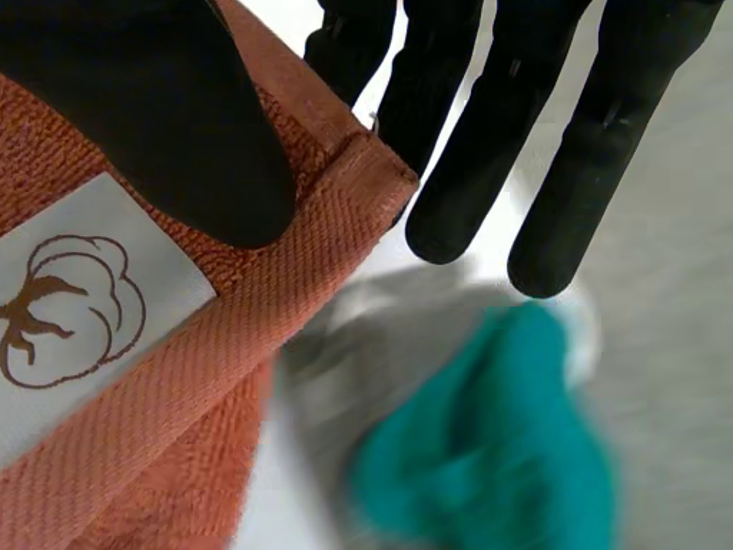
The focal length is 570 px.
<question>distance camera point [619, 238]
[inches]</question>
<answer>23.7 inches</answer>
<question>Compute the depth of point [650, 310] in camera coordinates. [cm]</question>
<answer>61.7 centimeters</answer>
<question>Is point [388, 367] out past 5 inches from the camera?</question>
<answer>Yes</answer>
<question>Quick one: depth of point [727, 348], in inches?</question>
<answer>23.3 inches</answer>
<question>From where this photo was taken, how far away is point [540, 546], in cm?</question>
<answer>22.1 centimeters</answer>
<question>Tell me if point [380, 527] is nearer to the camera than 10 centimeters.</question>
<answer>No</answer>
